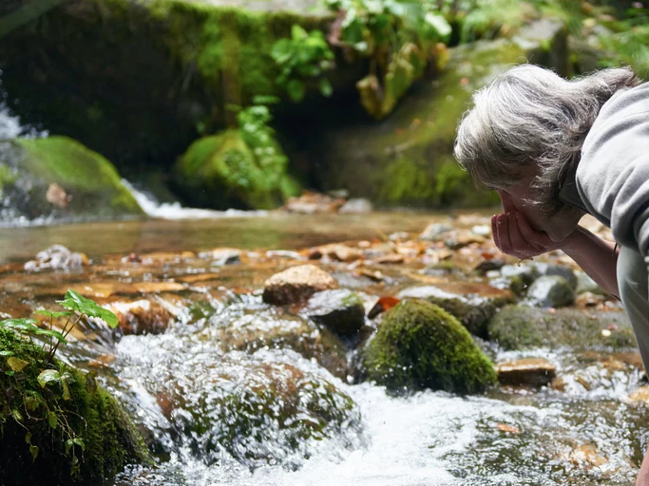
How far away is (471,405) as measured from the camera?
2.55 metres

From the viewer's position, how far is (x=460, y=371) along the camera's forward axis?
9.04 feet

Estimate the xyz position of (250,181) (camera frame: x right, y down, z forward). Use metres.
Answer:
(-0.82, -0.68, 7.98)

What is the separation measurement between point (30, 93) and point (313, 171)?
11.2 feet

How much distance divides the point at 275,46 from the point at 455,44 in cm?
260

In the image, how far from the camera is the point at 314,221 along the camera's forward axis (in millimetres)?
6841

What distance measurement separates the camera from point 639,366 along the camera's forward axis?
2786mm

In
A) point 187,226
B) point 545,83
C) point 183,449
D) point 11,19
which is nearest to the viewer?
point 545,83

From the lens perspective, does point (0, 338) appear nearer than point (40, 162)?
Yes

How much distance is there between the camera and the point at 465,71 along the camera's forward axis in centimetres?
876

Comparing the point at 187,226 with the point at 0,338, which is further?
the point at 187,226

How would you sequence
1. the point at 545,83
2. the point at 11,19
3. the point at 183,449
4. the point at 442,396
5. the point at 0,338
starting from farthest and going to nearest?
1. the point at 11,19
2. the point at 442,396
3. the point at 183,449
4. the point at 0,338
5. the point at 545,83

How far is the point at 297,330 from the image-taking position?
2.97 meters

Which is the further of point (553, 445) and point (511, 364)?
point (511, 364)

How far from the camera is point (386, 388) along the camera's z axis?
9.10 feet

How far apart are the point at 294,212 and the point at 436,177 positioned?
168 centimetres

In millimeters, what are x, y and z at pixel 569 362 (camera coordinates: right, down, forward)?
(1057, 514, 2966)

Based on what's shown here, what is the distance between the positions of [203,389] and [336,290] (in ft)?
3.52

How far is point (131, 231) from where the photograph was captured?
584 cm

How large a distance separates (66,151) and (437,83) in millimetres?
4433

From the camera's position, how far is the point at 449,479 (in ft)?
6.33

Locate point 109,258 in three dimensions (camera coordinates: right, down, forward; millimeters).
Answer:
(-1294, 98, 4370)

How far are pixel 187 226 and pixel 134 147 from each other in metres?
2.83
